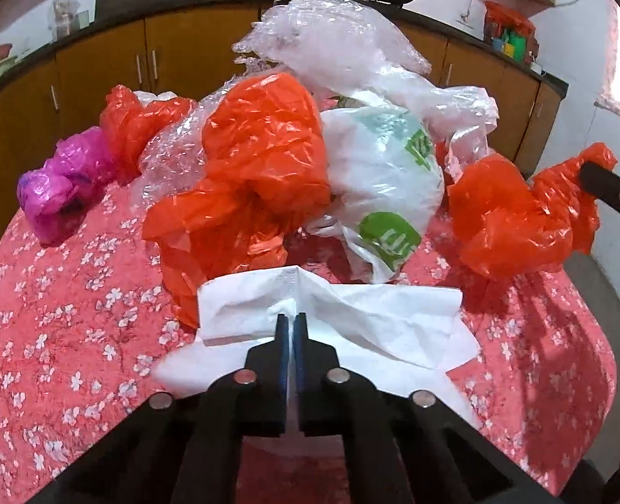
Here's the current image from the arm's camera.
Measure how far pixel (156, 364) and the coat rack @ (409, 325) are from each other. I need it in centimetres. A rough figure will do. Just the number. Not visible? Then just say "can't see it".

can't see it

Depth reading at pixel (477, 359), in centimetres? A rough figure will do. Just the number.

12

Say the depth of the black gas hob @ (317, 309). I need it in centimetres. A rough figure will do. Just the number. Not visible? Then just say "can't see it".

can't see it

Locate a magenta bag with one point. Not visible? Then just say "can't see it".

(63, 182)

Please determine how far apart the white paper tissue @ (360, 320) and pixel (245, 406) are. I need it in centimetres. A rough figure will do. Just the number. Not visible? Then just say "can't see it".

7

